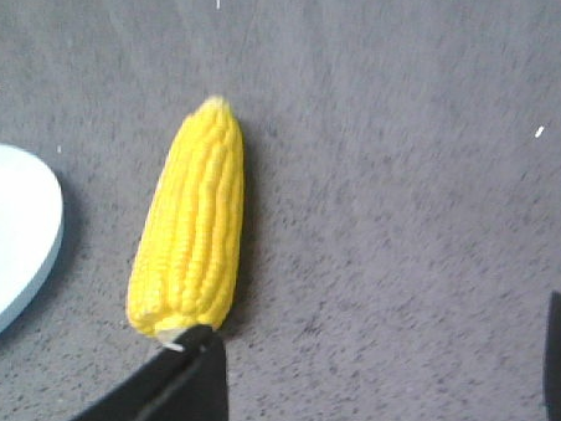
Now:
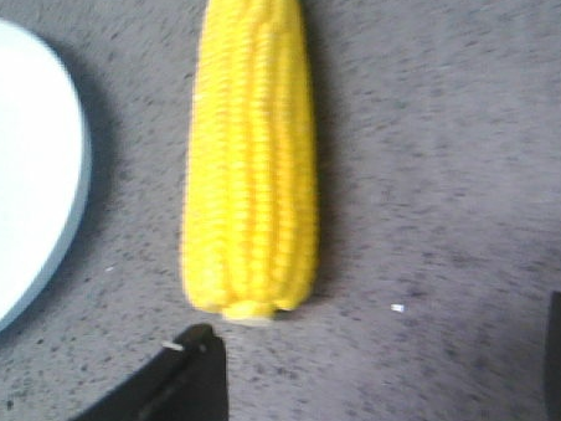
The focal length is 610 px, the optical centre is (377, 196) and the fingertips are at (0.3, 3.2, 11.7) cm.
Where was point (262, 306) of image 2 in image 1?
[188, 318]
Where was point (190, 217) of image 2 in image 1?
[140, 256]
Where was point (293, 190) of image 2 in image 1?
[223, 242]
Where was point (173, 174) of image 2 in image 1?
[125, 254]
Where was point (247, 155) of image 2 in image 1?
[192, 215]
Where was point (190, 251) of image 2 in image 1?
[136, 279]
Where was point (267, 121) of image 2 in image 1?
[210, 195]
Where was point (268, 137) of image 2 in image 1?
[209, 205]
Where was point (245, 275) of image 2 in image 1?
[178, 287]
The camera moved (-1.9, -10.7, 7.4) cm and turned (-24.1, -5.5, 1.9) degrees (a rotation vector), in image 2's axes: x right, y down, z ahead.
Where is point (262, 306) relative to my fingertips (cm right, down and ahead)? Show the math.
In image 1: (188, 318)
Lens distortion: small
With the camera's turn undone = (188, 318) rotated by (24.1, 5.5, -1.9) degrees = (250, 63)
Shift in y = 63 − 306 = -243 px
Pixels from centre = 63 − 196 = -133 px
Depth = (focal length × move down − pixels from centre × move ahead) / shift = (610 × (-10.7) − (-133) × 7.4) / (-243) = (-6527 − (-984.2)) / (-243) = -5542.8 / (-243) = 22.8 cm
Right of the camera = (x − centre x) × depth / focal length = (262 − 377) × 22.8 / 610 = -4.3 cm
Down from the camera = (y − centre y) × depth / focal length = (306 − 196) × 22.8 / 610 = 4.1 cm
Offset = (right, down, depth) − fingertips = (-4.3, 4.1, 22.8) − (0.3, 3.2, 11.7) = (-4.6, 0.9, 11.1) cm
If I closed now, would that point be between the fingertips? no
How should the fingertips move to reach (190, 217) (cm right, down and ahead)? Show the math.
In image 1: (140, 256)
Lens distortion: small
With the camera's turn undone = (140, 256) rotated by (24.1, 5.5, -1.9) degrees = (195, 2)
Shift in y = 2 − 217 = -215 px
Pixels from centre = 2 − 196 = -194 px
Depth = (focal length × move down − pixels from centre × move ahead) / shift = (610 × (-10.7) − (-194) × 7.4) / (-215) = (-6527 − (-1435.6)) / (-215) = -5091.4 / (-215) = 23.7 cm
Right of the camera = (x − centre x) × depth / focal length = (190 − 377) × 23.7 / 610 = -7.3 cm
Down from the camera = (y − centre y) × depth / focal length = (217 − 196) × 23.7 / 610 = 0.8 cm
Offset = (right, down, depth) − fingertips = (-7.3, 0.8, 23.7) − (0.3, 3.2, 11.7) = (-7.6, -2.4, 12.0) cm
If I closed now, would that point be between the fingertips? no
